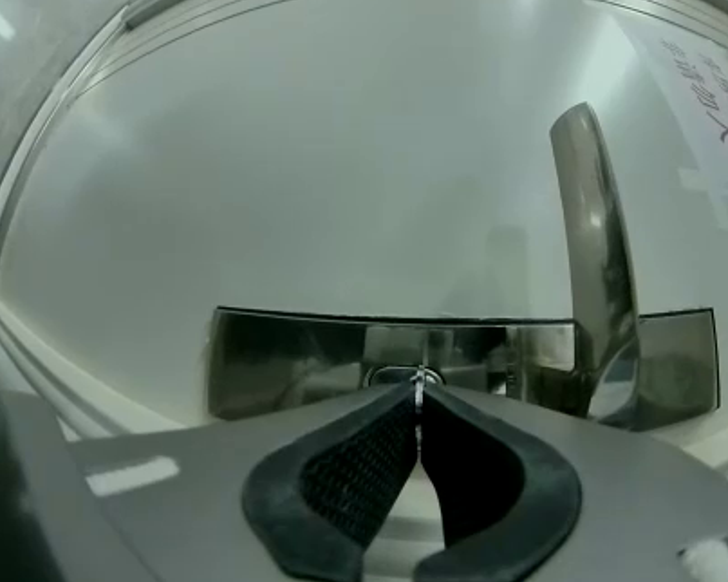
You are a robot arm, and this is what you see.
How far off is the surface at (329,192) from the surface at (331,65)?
14.8 centimetres
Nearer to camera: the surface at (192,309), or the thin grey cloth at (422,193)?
Not in this picture
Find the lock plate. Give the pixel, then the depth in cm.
(298,360), 15.5 centimetres
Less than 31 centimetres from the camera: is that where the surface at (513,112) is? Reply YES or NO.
YES
